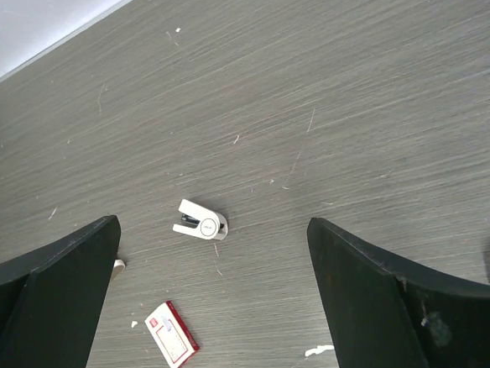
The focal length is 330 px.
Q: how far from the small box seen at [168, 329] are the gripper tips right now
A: 11.8 in
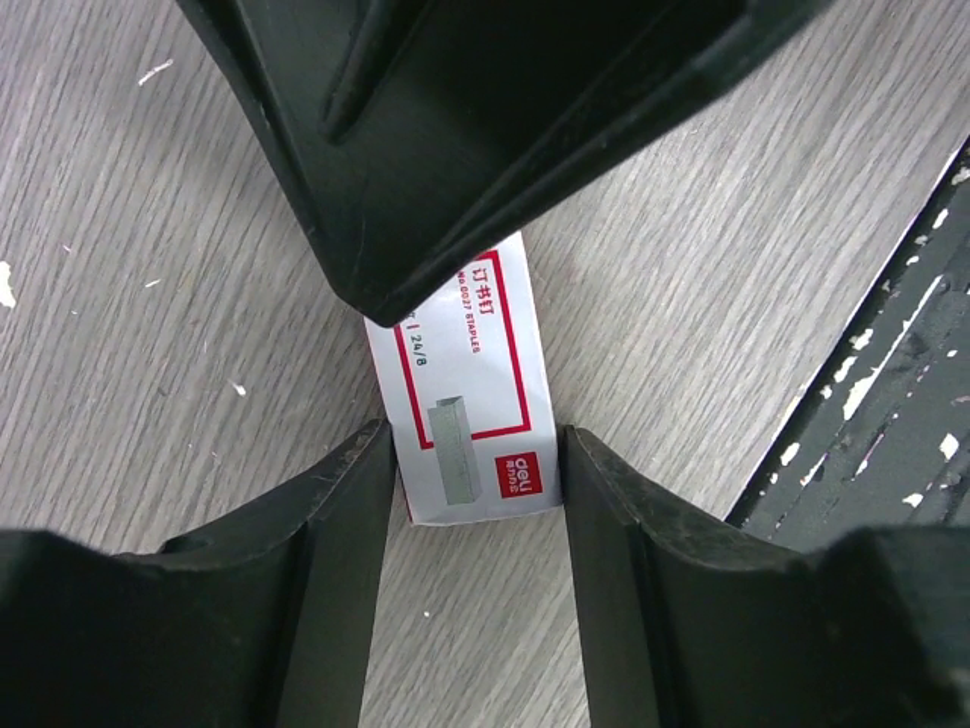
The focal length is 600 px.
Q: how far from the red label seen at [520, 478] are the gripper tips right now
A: 0.6 in
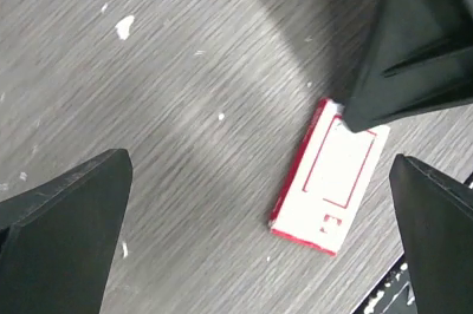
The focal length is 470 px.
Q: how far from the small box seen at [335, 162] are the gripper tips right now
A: 3.8 in
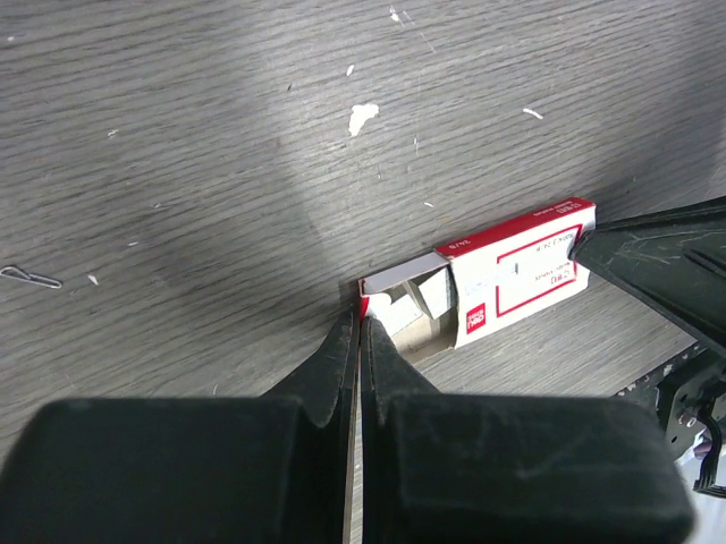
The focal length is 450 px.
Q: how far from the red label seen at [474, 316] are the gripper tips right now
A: 1.7 in
